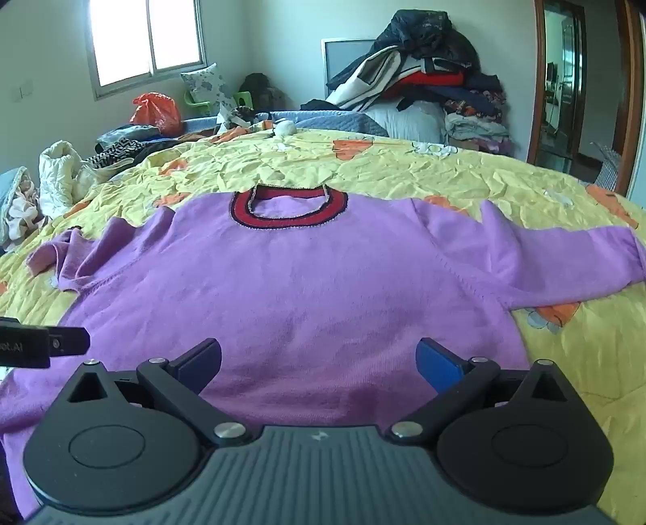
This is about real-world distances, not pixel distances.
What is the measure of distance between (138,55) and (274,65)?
1341mm

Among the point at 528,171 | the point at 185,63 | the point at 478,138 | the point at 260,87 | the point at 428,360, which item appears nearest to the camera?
the point at 428,360

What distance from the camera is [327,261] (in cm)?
30.1

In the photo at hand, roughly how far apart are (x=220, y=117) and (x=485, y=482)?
1.046 meters

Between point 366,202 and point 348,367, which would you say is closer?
point 348,367

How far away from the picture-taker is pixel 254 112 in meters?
1.106

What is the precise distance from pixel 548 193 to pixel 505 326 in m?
0.365

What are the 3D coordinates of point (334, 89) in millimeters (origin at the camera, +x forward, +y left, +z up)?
(2083, -112, 1434)

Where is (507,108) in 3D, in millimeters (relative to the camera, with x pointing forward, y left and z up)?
(1648, -1357, 1175)

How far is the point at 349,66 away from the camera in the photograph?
6.225ft

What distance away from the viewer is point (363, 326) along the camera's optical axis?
0.764 ft

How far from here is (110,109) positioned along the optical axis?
157.0cm

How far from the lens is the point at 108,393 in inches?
2.38

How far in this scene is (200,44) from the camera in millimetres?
1965

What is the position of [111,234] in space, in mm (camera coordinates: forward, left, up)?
(359, 302, 52)

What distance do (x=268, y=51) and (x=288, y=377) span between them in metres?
3.149

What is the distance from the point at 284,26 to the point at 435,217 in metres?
2.878

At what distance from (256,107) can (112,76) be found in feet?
4.363

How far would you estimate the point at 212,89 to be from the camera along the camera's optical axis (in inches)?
81.30

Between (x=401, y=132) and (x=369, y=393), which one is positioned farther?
(x=401, y=132)

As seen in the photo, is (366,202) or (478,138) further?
(478,138)

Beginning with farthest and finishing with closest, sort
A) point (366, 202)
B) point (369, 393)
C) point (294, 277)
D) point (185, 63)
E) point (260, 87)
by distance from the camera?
point (260, 87)
point (185, 63)
point (366, 202)
point (294, 277)
point (369, 393)

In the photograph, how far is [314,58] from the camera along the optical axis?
222.9cm
